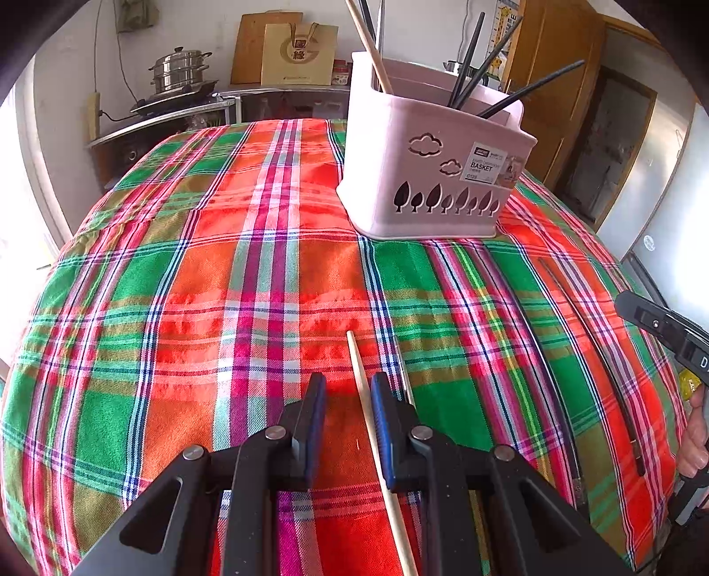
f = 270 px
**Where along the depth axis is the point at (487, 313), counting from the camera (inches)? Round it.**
7 in

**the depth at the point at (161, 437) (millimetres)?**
96 mm

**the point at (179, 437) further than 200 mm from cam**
no

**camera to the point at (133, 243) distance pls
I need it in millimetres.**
169 mm

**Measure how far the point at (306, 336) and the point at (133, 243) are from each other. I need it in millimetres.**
175 mm

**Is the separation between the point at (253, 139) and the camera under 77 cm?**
yes

